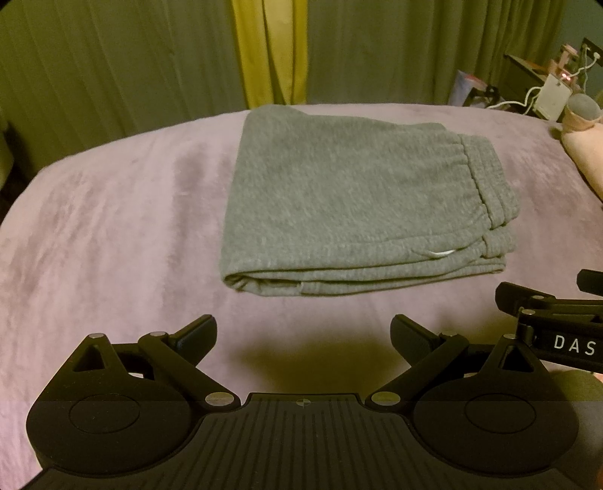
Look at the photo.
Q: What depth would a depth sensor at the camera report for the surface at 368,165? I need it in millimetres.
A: around 340 mm
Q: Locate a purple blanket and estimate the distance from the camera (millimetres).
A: 113,234, 340 mm
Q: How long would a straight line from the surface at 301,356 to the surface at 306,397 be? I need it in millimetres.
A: around 213 mm
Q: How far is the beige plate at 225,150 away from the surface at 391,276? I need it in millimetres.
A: I'd need a view that shows the beige plate, and this one doesn't.
